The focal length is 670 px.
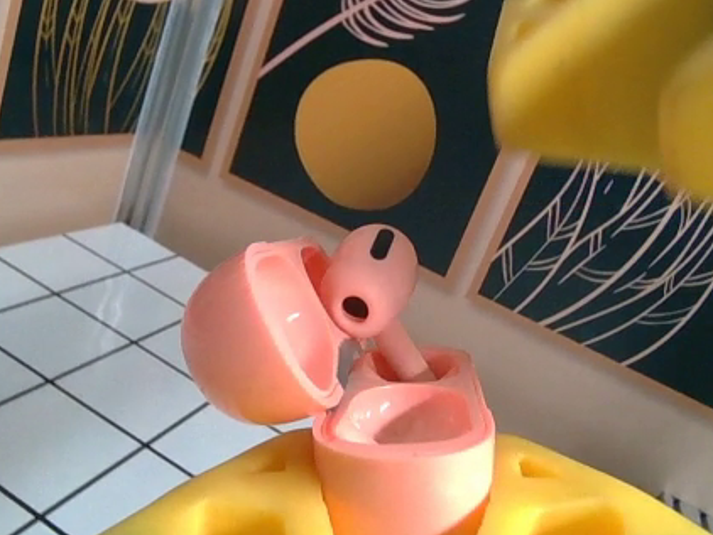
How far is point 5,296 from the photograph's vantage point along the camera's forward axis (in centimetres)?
62.9

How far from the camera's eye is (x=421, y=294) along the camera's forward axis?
79.5 centimetres

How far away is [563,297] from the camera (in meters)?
0.74

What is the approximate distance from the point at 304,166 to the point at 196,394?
1.079 feet

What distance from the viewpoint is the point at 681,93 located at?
74 millimetres

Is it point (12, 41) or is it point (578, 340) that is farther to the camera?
point (578, 340)

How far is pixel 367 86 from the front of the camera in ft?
2.52

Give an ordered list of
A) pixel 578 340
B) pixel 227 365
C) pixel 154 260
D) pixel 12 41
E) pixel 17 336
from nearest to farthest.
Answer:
pixel 227 365 → pixel 17 336 → pixel 12 41 → pixel 578 340 → pixel 154 260

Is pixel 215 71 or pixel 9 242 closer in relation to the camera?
pixel 9 242

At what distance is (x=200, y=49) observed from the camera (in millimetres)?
820

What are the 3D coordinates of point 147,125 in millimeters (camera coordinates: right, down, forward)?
(-265, -181, 848)

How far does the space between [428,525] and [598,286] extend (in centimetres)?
69.7

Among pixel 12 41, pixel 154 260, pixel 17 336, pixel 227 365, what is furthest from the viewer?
pixel 154 260

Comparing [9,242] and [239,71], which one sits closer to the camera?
[9,242]

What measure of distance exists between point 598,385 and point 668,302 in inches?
4.72

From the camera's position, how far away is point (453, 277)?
2.549 ft

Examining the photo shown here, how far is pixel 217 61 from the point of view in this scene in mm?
828

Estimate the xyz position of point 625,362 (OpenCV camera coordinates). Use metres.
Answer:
(0.294, 0.103, 0.725)

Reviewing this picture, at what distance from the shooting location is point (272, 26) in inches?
31.17

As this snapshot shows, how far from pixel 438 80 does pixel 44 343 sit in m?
0.48

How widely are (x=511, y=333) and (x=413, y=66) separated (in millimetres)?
323

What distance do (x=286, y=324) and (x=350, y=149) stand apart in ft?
2.37

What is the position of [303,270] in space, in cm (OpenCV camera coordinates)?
(-0.7, 0.0, 9.4)
